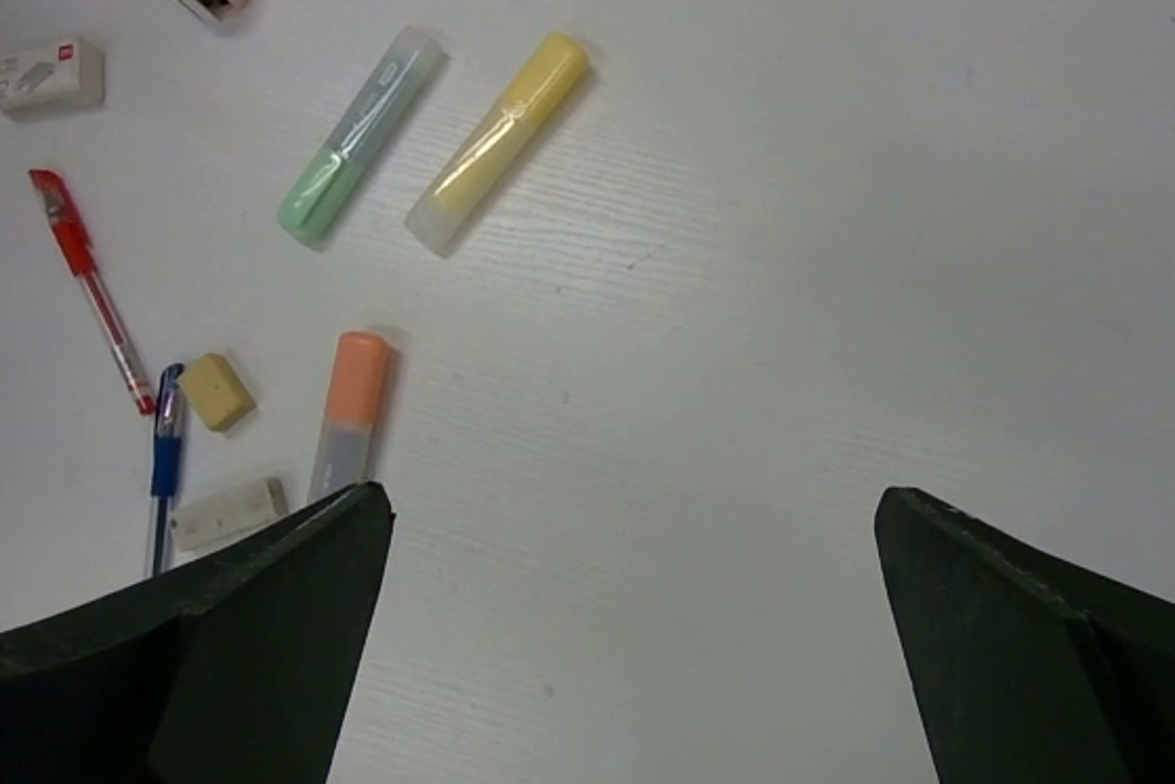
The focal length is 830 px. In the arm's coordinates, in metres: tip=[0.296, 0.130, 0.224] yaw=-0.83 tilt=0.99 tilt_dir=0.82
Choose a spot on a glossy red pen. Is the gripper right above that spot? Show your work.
Glossy red pen: at (68, 228)
Going straight down, the gripper lands at: (702, 497)
Gap right in the picture: about -0.322 m
Gap up in the picture: about 0.139 m
Picture right, in the arm's axes = (cos(yaw), sin(yaw)) = (cos(-0.83), sin(-0.83)) = (0.675, -0.738)
Picture up, in the arm's axes = (-sin(yaw), cos(yaw)) = (0.738, 0.675)
Move = gap right * picture right + gap up * picture up = -0.322 * (0.675, -0.738) + 0.139 * (0.738, 0.675) = (-0.115, 0.331) m
New position = tip + move = (0.296, 0.130) + (-0.115, 0.331) = (0.181, 0.461) m
Length of the move = sqrt((-0.115)^2 + 0.331^2) = 0.350 m
Lined up (within 0.02 m)? 0.350 >= 0.02, so no
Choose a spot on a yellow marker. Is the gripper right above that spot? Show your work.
Yellow marker: at (558, 66)
Going straight down, the gripper lands at: (702, 497)
Gap right in the picture: about -0.062 m
Gap up in the picture: about 0.198 m
Picture right, in the arm's axes = (cos(yaw), sin(yaw)) = (cos(-0.83), sin(-0.83)) = (0.675, -0.738)
Picture up, in the arm's axes = (-sin(yaw), cos(yaw)) = (0.738, 0.675)
Move = gap right * picture right + gap up * picture up = -0.062 * (0.675, -0.738) + 0.198 * (0.738, 0.675) = (0.104, 0.179) m
New position = tip + move = (0.296, 0.130) + (0.104, 0.179) = (0.400, 0.309) m
Length of the move = sqrt(0.104^2 + 0.179^2) = 0.207 m
Lined up (within 0.02 m)? 0.207 >= 0.02, so no
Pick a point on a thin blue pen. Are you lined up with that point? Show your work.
Thin blue pen: at (169, 417)
Going straight down, the gripper lands at: (702, 497)
Gap right in the picture: about -0.259 m
Gap up in the picture: about 0.040 m
Picture right, in the arm's axes = (cos(yaw), sin(yaw)) = (cos(-0.83), sin(-0.83)) = (0.675, -0.738)
Picture up, in the arm's axes = (-sin(yaw), cos(yaw)) = (0.738, 0.675)
Move = gap right * picture right + gap up * picture up = -0.259 * (0.675, -0.738) + 0.040 * (0.738, 0.675) = (-0.145, 0.218) m
New position = tip + move = (0.296, 0.130) + (-0.145, 0.218) = (0.151, 0.348) m
Length of the move = sqrt((-0.145)^2 + 0.218^2) = 0.262 m
Lined up (within 0.02 m)? 0.262 >= 0.02, so no
